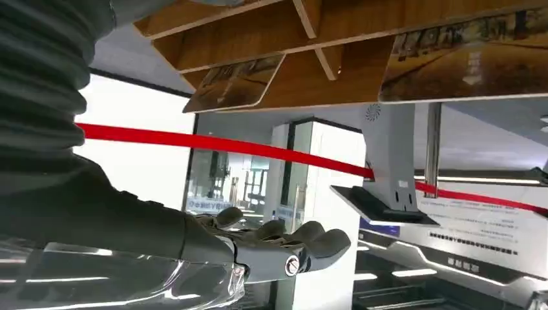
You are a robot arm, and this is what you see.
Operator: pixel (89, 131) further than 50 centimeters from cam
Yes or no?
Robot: Yes.
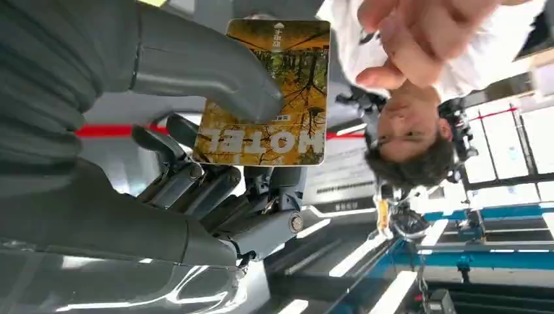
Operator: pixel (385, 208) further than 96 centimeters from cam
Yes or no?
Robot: Yes.
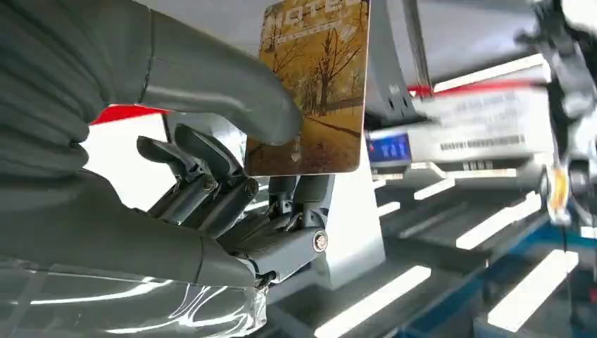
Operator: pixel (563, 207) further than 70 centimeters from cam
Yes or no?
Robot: Yes.
